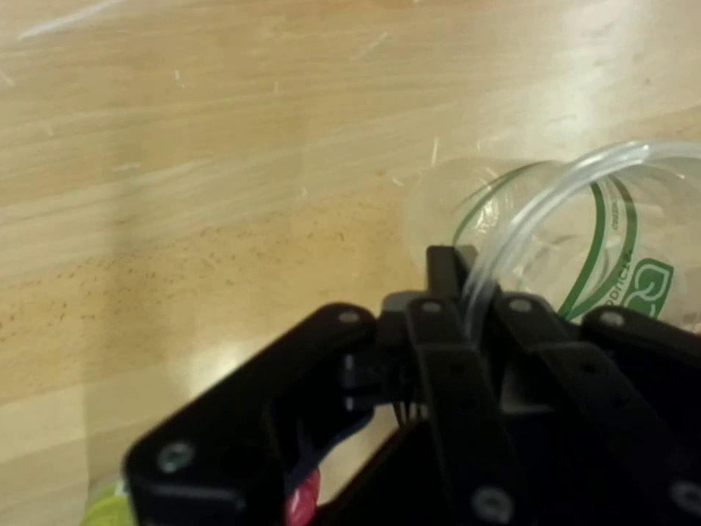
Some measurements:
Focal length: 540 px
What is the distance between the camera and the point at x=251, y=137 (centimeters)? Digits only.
34.1
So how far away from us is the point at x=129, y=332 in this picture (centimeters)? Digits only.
36.6
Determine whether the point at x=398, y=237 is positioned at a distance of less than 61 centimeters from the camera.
yes
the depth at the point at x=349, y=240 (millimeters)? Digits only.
366
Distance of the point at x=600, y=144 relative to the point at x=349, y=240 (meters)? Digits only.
0.192
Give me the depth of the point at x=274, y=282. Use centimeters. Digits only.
36.7
